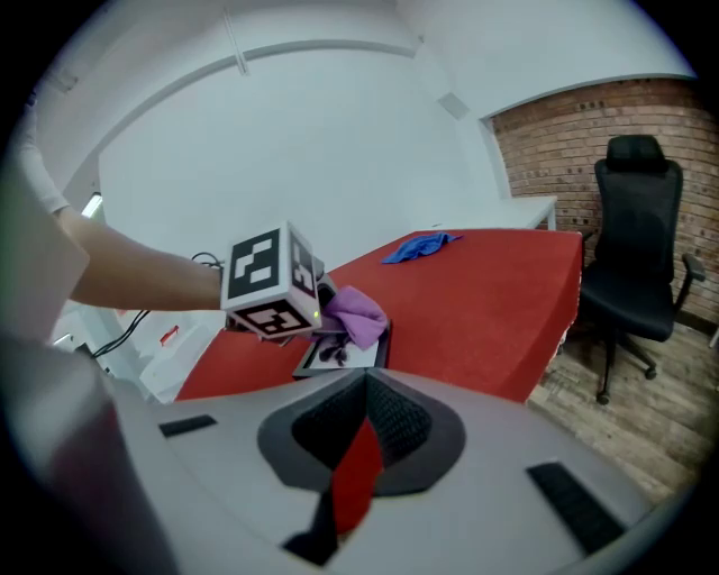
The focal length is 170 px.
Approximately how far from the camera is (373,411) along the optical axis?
92 millimetres

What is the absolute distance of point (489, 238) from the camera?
0.474 m

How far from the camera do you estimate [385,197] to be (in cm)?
86.1

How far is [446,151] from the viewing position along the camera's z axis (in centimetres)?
92.9

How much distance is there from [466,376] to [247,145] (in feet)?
3.571

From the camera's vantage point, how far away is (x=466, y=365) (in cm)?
17.1

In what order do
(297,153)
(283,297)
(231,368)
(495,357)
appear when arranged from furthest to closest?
(297,153) → (231,368) → (495,357) → (283,297)

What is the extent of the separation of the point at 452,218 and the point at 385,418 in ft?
3.681

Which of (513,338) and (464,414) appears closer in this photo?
(464,414)

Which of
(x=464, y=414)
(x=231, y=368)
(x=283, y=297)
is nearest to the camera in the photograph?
(x=464, y=414)

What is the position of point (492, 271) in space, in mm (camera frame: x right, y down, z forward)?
(281, -31, 315)

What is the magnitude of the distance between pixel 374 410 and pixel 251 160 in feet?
3.230

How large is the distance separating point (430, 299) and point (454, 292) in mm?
49

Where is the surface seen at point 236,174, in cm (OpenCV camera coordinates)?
(-58.0, -51.0, 59.0)

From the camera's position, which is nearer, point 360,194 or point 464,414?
point 464,414

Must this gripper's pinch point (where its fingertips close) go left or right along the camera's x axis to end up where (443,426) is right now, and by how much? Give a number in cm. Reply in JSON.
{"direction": "right", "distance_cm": 3.4}

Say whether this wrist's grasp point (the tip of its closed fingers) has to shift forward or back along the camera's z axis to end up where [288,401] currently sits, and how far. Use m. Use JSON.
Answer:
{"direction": "back", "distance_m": 0.048}

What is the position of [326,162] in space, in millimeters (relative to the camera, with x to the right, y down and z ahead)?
(-179, -607, 719)

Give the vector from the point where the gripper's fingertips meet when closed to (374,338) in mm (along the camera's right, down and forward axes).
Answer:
(25, 27, 142)

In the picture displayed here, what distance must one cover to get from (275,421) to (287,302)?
0.087 metres

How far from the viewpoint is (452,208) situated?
1033 mm

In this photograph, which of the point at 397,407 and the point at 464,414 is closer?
the point at 464,414

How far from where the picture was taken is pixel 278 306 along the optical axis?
12.1cm

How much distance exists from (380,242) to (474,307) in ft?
2.343

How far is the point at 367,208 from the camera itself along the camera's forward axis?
84.2 centimetres

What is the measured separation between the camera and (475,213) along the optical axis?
2.779ft

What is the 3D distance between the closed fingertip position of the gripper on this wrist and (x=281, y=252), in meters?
0.098
